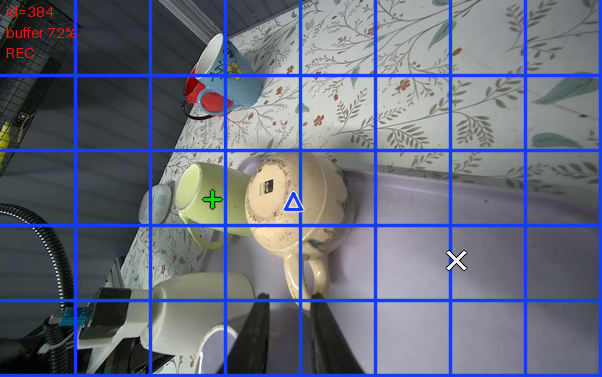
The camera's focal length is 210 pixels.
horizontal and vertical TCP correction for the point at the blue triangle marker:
Right 0.4 centimetres, up 0.3 centimetres
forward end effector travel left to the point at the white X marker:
5.4 centimetres
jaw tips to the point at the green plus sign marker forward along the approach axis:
14.8 centimetres
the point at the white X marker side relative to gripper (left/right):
Right
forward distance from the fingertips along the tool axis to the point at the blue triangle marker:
7.8 centimetres
